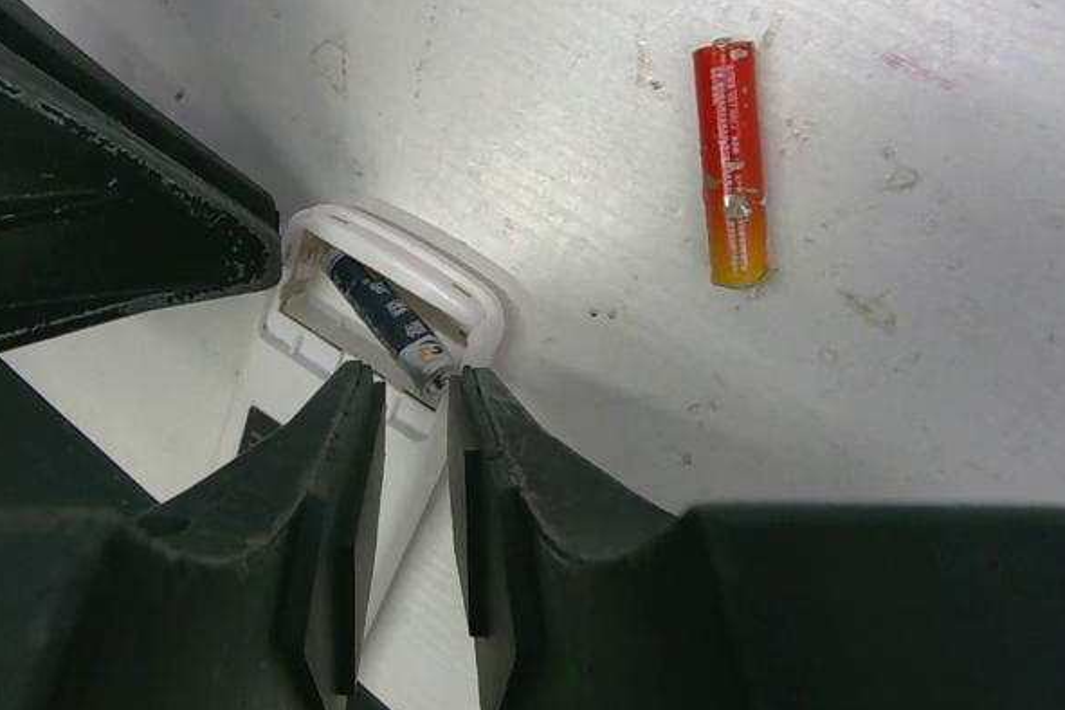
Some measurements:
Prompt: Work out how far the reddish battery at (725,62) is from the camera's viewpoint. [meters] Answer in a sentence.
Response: Along the camera's viewing axis, the reddish battery at (725,62) is 0.132 m out.

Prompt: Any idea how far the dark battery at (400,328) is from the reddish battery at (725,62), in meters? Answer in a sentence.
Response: A string stretched from the dark battery at (400,328) to the reddish battery at (725,62) would measure 0.079 m.

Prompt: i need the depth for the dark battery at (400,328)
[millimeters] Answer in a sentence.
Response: In this image, the depth of the dark battery at (400,328) is roughly 163 mm.

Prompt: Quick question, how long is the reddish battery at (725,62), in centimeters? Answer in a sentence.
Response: The overall length of the reddish battery at (725,62) works out to 4.3 cm.

